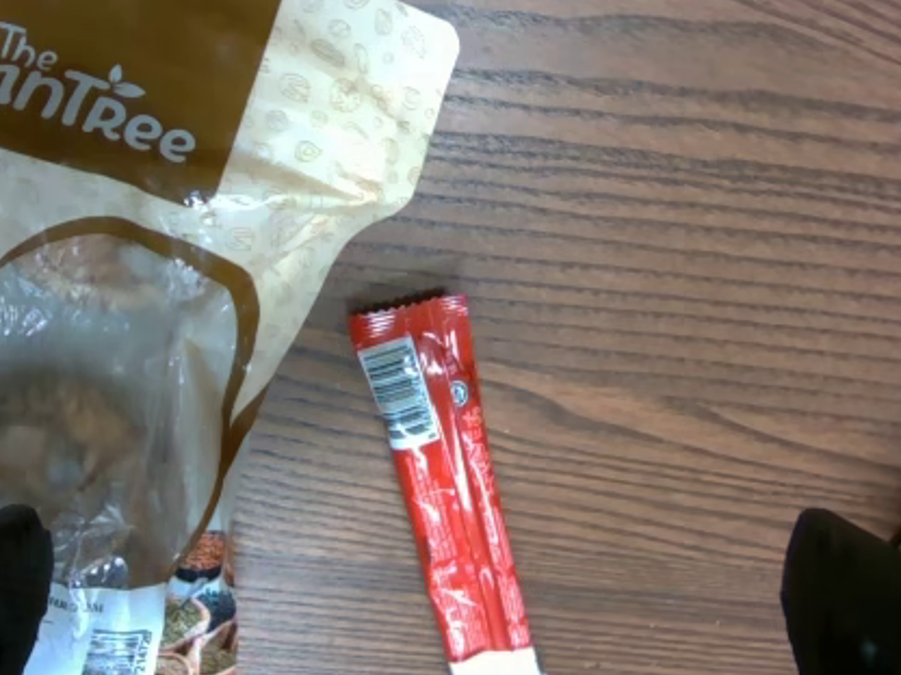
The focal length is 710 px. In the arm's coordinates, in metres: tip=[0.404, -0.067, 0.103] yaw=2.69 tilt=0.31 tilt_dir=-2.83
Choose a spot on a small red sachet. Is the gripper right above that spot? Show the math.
Small red sachet: at (414, 342)
Where the gripper would land: (316, 324)
Error right in the image ~ 0.027 m
Error up in the image ~ -0.005 m
Image right, in the arm's axes = (cos(yaw), sin(yaw)) = (cos(2.69), sin(2.69)) = (-0.900, 0.436)
Image up, in the arm's axes = (-sin(yaw), cos(yaw)) = (-0.436, -0.900)
Move = error right * image right + error up * image up = 0.027 * (-0.900, 0.436) + (-0.005) * (-0.436, -0.900) = (-0.022, 0.016) m
Goal = tip + move = (0.404, -0.067) + (-0.022, 0.016) = (0.382, -0.051) m
Distance to move = sqrt((-0.022)**2 + 0.016**2) = 0.027 m
Lined up (within 0.02 m)? 0.027 >= 0.02, so no
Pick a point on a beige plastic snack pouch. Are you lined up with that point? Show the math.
Beige plastic snack pouch: at (76, 111)
Where the gripper would land: (316, 324)
Error right in the image ~ -0.052 m
Error up in the image ~ 0.057 m
Image right, in the arm's axes = (cos(yaw), sin(yaw)) = (cos(2.69), sin(2.69)) = (-0.900, 0.436)
Image up, in the arm's axes = (-sin(yaw), cos(yaw)) = (-0.436, -0.900)
Move = error right * image right + error up * image up = -0.052 * (-0.900, 0.436) + 0.057 * (-0.436, -0.900) = (0.022, -0.074) m
Goal = tip + move = (0.404, -0.067) + (0.022, -0.074) = (0.426, -0.141) m
Distance to move = sqrt(0.022**2 + (-0.074)**2) = 0.077 m
Lined up (within 0.02 m)? 0.077 >= 0.02, so no
